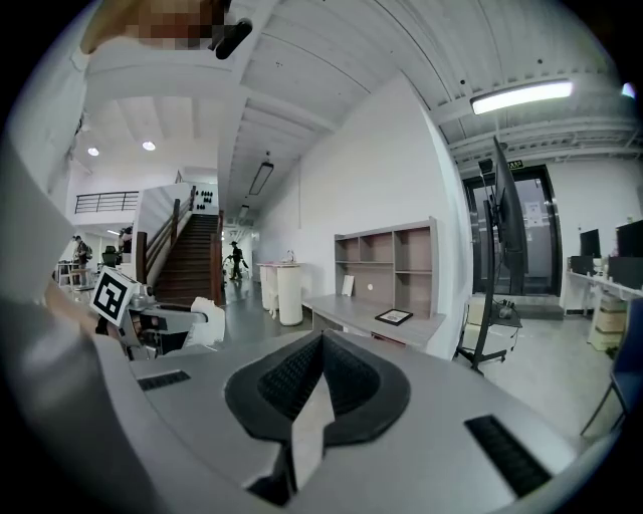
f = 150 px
Could you check which is nearer to the camera, the surface at (414, 179) or the surface at (233, 312)? The surface at (414, 179).
Not the pixel distance, the real one: how far is the surface at (277, 136) from the surface at (336, 215) (meters)? About 1.58 m.
I'm checking: the surface at (277, 136) further than 1 m from the camera? True or false? true
Figure out the depth difference between the surface at (300, 136) and the closer surface at (336, 215)
I need it in meters. About 0.25 m.
Please tell me the depth of the surface at (199, 262) as seen from the camera. I need it in meters. It's about 3.11 m away.
How far apart, point to point, are the surface at (300, 136) and the surface at (233, 312) (meters)? About 2.90 m.
Please report the distance between the lens and the surface at (414, 230). I need it in meters. Approximately 0.96 m.
How far is the surface at (199, 262) to the surface at (414, 230) (meters)? It's about 4.29 m.
